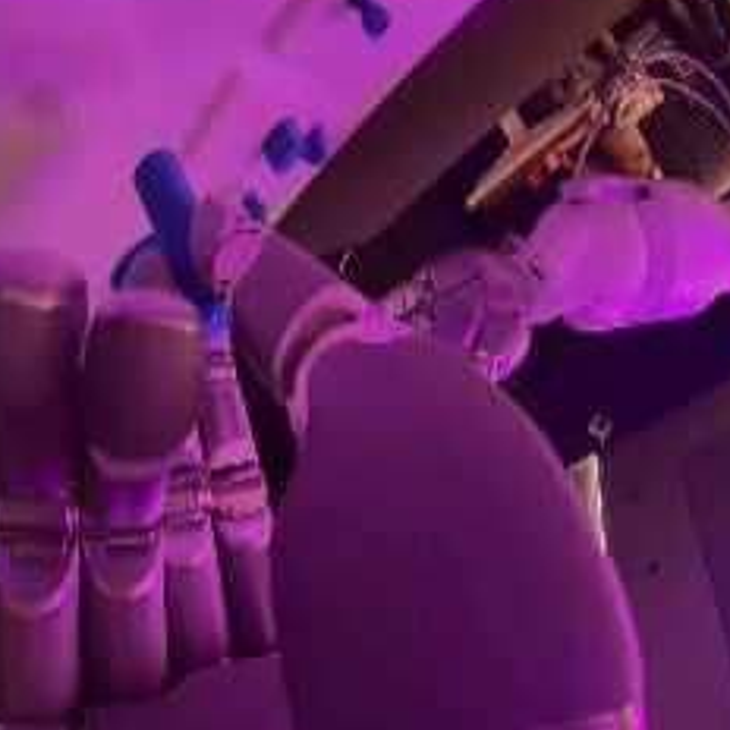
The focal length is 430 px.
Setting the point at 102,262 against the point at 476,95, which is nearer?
the point at 102,262

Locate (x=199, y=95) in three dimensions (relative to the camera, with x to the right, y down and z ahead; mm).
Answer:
(-73, -101, 171)

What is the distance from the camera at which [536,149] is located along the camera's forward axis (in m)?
1.435

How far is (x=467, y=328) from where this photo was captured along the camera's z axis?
1.145 ft

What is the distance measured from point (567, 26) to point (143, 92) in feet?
1.658

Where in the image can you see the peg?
[168, 209]

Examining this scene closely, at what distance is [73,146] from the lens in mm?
134

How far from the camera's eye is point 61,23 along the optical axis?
0.092 metres

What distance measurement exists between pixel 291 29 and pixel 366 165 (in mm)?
257

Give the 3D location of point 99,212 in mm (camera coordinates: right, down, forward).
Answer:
(-129, -64, 178)

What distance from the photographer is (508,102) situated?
57.6 centimetres

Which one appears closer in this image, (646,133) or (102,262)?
(102,262)

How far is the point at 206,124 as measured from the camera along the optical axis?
7.52 inches

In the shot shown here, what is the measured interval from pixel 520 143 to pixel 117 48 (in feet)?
4.954

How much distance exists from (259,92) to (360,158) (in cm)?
21.0

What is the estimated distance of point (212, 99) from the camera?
0.179 metres

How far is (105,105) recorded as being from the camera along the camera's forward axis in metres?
0.133

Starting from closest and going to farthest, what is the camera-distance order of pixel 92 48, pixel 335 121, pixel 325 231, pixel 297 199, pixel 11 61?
1. pixel 11 61
2. pixel 92 48
3. pixel 335 121
4. pixel 297 199
5. pixel 325 231
